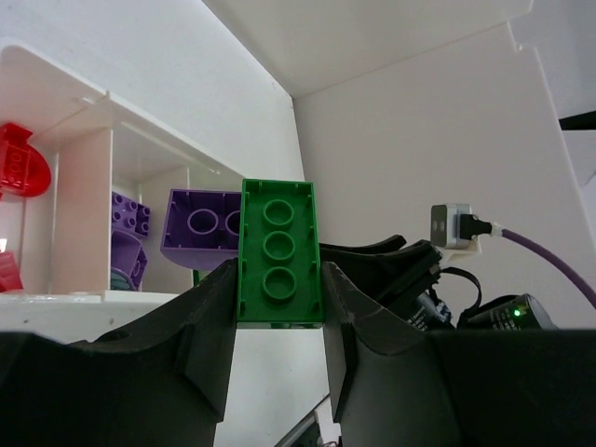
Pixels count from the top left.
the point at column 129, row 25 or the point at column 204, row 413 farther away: The point at column 129, row 25.
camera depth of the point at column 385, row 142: 85.3 centimetres.
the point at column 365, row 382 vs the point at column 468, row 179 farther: The point at column 468, row 179.
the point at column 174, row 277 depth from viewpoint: 32.8 centimetres.
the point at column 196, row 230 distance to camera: 16.8 centimetres.
